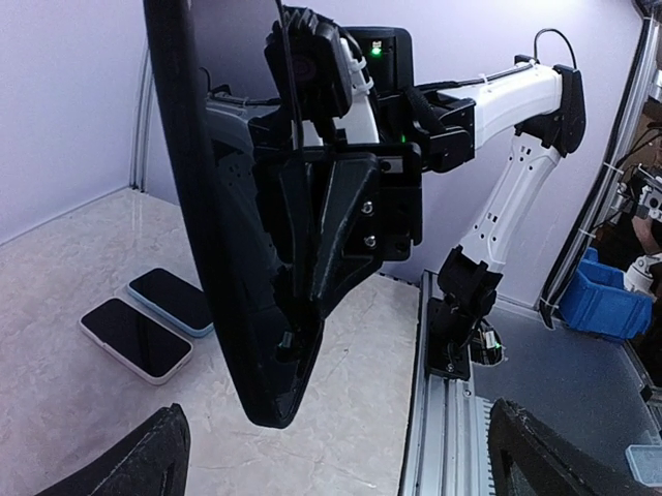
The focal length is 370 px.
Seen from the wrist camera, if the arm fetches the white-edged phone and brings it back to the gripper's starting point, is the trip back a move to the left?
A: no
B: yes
A: no
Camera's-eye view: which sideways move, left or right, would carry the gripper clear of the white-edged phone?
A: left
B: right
B: right
